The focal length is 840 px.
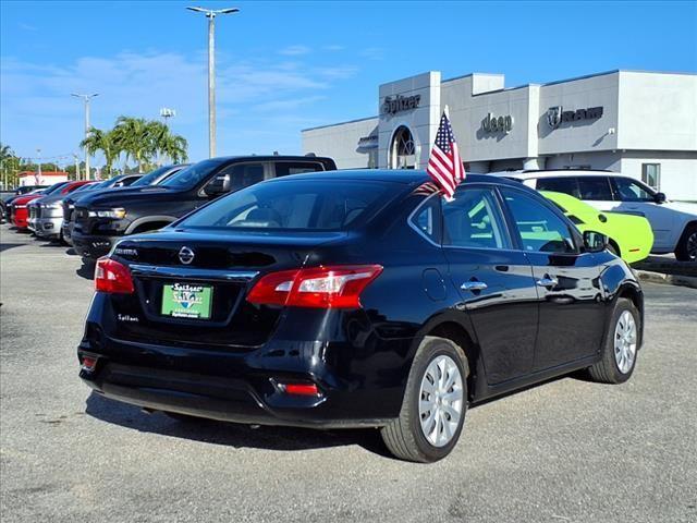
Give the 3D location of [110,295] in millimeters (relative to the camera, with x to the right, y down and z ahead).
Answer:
(-1364, 197, 4820)

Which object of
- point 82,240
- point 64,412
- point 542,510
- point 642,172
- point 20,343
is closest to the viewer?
point 542,510

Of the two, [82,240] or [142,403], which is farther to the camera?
[82,240]

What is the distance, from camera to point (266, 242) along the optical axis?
4473 millimetres

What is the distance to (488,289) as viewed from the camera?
5160mm

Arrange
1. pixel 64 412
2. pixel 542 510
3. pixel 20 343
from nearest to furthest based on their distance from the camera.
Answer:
1. pixel 542 510
2. pixel 64 412
3. pixel 20 343

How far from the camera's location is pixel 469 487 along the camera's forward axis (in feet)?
14.6

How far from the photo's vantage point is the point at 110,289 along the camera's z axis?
15.9 ft

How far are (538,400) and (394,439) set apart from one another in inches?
77.7

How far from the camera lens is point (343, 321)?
424cm

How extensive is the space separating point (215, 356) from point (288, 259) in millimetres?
627

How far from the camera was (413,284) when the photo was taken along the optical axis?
459cm

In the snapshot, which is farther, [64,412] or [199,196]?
[199,196]

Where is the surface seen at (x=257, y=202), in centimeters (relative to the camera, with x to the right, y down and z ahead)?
(-61, -40, 561)

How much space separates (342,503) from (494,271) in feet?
6.00

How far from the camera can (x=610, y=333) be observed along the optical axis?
6.61m

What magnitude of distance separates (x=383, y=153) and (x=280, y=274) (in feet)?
156

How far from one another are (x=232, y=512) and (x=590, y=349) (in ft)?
11.0

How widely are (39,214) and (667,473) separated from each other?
18.3 m

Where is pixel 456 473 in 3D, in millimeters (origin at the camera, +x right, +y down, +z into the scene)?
(602, 1176, 4668)

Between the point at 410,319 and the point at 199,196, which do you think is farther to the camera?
the point at 199,196

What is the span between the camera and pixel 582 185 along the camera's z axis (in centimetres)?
1533

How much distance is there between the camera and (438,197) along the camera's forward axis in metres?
5.24
